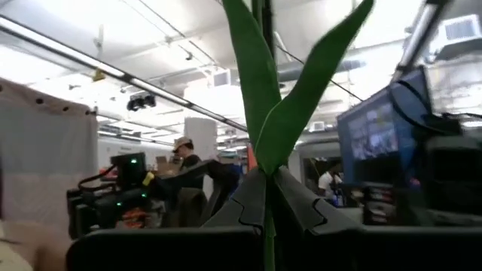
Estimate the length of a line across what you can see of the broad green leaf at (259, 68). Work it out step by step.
True size ≈ 1.7 cm
Opposite edges: (239, 73), (275, 66)
Apparent size = √((275 - 239)² + (73 - 66)²) = 37 px
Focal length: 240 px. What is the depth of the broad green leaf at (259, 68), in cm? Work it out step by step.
Depth = focal length × true size / apparent size = 240 × 1.7 / 37 = 11.0 cm
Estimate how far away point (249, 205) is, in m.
0.069
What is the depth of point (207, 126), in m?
4.091
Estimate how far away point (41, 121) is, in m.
1.651
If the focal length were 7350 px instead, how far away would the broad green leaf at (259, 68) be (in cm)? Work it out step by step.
Depth = focal length × true size / apparent size = 7350 × 1.7 / 37 = 337.7 cm
